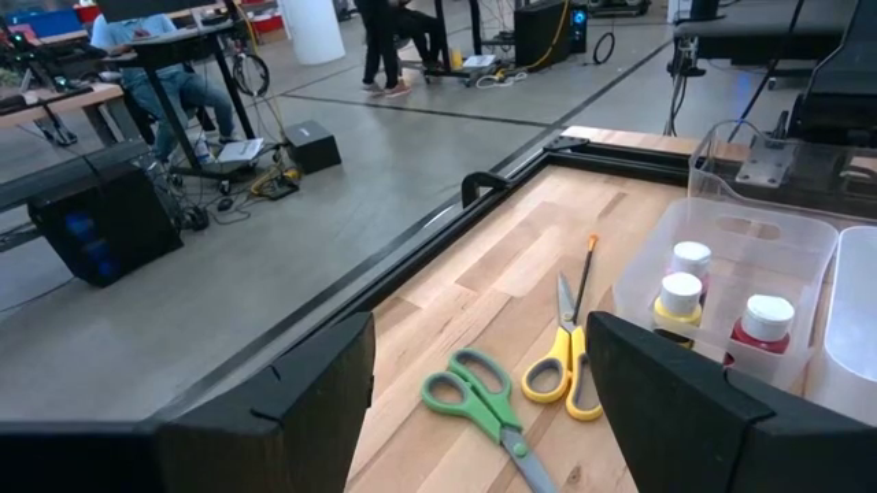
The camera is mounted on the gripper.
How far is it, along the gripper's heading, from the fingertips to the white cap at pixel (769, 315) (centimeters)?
16.9 centimeters

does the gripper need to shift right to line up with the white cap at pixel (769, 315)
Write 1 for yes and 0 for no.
1

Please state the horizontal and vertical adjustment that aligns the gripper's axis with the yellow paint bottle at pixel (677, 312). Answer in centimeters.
16.9 centimeters right / 10.4 centimeters down

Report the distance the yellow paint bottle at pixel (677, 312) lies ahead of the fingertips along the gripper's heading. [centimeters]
20.6 centimeters

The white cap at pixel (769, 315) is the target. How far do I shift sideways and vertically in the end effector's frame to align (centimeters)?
21.0 centimeters right / 8.7 centimeters down

